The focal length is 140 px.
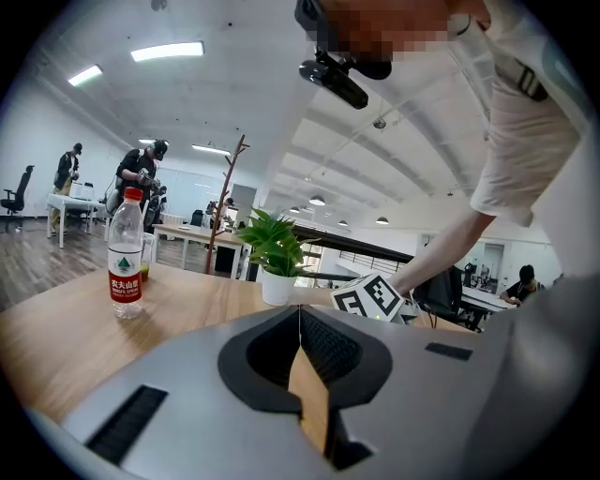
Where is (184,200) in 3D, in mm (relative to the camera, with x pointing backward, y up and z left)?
(-4110, 1295, 4056)

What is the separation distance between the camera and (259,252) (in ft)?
1.109

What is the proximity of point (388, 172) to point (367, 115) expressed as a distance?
2.426 metres

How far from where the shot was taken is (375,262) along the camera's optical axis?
258.85 inches

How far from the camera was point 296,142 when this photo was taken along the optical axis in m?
3.912

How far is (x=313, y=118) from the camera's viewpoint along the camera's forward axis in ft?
8.874

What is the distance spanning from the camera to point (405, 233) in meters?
5.307

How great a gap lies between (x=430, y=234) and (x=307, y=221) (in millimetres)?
5834

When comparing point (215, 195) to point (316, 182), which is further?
point (316, 182)

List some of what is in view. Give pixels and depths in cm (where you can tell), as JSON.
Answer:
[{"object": "potted plant", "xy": [277, 250], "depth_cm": 34.6}, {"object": "water bottle", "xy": [125, 247]}]

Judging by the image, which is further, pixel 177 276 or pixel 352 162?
pixel 352 162

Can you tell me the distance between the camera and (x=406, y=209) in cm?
529.5

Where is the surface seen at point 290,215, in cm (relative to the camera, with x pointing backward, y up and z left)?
(-726.1, 112.3, 45.9)

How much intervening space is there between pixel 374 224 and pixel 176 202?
28.059ft

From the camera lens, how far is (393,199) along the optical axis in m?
5.558

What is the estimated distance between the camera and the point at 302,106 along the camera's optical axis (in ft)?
3.431

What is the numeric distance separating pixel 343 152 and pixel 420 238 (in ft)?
15.176

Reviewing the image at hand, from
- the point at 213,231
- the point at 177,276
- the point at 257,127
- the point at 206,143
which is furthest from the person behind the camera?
the point at 206,143
